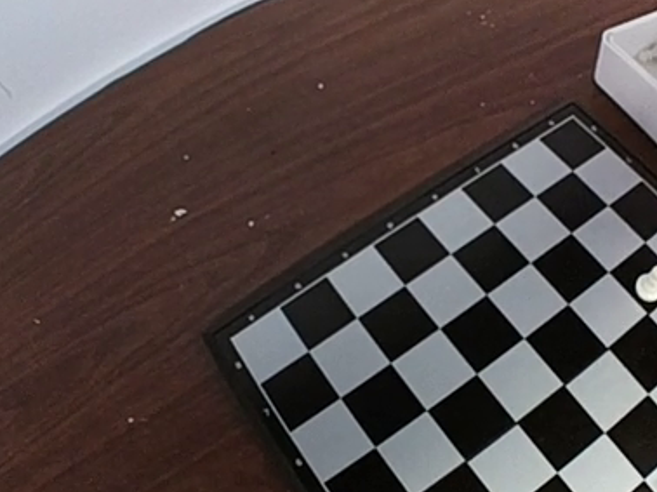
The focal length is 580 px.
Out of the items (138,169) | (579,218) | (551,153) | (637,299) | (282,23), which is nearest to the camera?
(637,299)

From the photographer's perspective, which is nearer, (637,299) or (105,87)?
(637,299)

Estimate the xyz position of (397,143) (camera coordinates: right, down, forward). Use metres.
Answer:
(0.045, -0.069, 0.385)

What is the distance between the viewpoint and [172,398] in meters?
0.33

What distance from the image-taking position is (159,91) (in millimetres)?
463

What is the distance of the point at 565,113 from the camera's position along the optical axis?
0.35m

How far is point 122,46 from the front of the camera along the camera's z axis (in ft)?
1.61

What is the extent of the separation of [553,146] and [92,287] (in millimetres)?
315

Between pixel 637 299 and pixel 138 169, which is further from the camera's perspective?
pixel 138 169

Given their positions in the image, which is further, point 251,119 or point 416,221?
point 251,119

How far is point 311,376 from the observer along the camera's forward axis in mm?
301

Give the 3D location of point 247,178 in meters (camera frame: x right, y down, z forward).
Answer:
(-0.055, -0.046, 0.396)

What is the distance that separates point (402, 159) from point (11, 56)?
1.150ft

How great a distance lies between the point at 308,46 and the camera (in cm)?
45.3

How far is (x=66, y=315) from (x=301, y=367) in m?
0.18

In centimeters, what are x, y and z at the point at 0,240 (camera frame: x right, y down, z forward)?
(-26.3, -0.6, 42.1)

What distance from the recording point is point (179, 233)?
384mm

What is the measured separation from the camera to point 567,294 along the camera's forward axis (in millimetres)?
294

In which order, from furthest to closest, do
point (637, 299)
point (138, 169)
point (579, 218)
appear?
point (138, 169) → point (579, 218) → point (637, 299)

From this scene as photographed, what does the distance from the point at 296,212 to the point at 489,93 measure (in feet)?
0.53

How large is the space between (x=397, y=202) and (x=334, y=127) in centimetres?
8.3

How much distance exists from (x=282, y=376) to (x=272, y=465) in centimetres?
4.9

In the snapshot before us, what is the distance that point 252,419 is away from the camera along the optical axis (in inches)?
11.67
